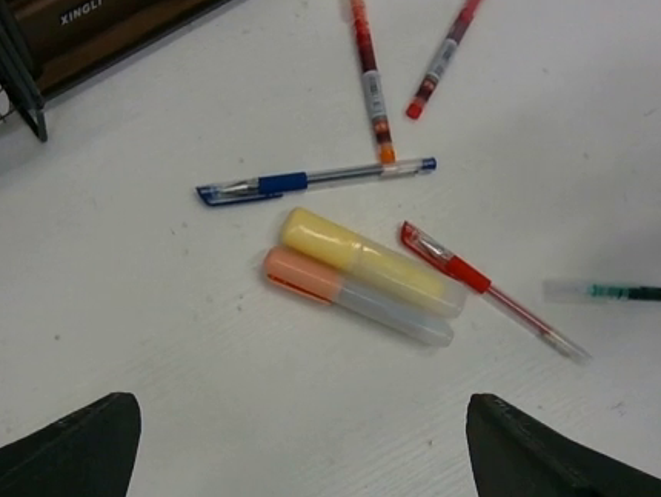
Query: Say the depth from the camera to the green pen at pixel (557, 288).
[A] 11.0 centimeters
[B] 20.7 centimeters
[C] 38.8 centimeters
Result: C
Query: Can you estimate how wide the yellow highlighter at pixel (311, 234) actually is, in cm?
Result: 2.3 centimeters
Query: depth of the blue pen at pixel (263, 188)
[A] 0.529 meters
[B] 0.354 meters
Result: B
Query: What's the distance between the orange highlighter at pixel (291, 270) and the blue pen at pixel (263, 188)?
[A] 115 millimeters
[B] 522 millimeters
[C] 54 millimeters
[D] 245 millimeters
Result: C
